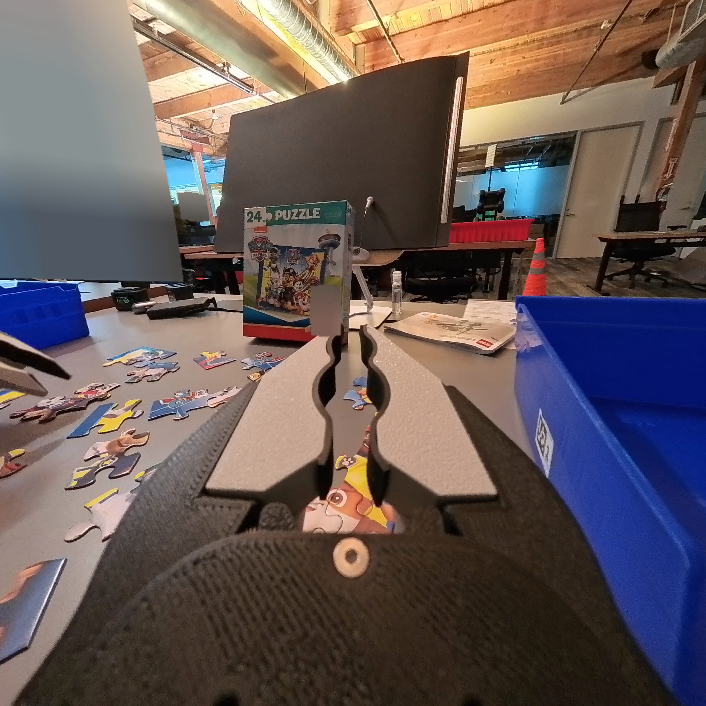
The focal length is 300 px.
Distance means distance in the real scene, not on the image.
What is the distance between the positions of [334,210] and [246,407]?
0.42 metres

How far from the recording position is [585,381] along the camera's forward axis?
1.014ft

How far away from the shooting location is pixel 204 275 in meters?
2.90

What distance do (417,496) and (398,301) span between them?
1.940ft

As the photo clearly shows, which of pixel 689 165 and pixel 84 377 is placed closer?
pixel 84 377

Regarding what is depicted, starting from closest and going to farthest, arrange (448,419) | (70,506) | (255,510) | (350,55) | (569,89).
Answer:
(255,510), (448,419), (70,506), (350,55), (569,89)

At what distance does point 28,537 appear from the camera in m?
0.19

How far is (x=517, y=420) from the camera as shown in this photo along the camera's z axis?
28.1 centimetres

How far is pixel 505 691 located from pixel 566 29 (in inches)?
259.23

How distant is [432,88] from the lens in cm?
44.4

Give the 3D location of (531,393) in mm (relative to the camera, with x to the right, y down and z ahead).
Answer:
(146, 34, 242)

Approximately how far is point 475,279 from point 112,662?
2.32 m

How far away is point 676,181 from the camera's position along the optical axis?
4.72m

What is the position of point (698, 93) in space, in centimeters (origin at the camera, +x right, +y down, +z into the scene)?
(468.5, -352.3, 401.7)

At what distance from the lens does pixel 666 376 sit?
283mm

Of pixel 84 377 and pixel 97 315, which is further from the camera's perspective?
pixel 97 315

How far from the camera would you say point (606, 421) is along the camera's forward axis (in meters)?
0.27
